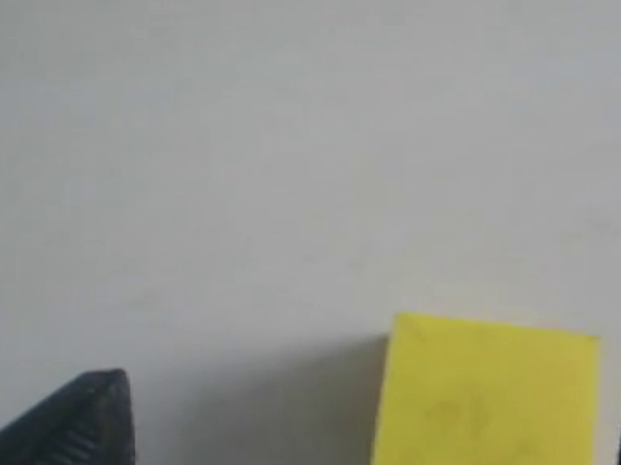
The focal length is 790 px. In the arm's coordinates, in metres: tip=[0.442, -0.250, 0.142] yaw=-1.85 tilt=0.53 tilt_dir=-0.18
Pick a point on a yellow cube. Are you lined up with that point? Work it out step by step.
Yellow cube: pixel (488, 403)
Spot straight below the gripper: (404, 398)
Gap right in the image ≈ 0.023 m
Gap up in the image ≈ -0.002 m
Image right, in the arm's axes = (cos(yaw), sin(yaw)) = (cos(-1.85), sin(-1.85)) = (-0.276, -0.961)
Image up, in the arm's axes = (-sin(yaw), cos(yaw)) = (0.961, -0.276)
Move = gap right * image right + gap up * image up = 0.023 * (-0.276, -0.961) + (-0.002) * (0.961, -0.276) = (-0.008, -0.022) m
Target = tip + move = (0.442, -0.250) + (-0.008, -0.022) = (0.434, -0.272) m
Length of the move = sqrt((-0.008)^2 + (-0.022)^2) = 0.023 m
Lined up (within 0.02 m)? 0.023 >= 0.02, so no
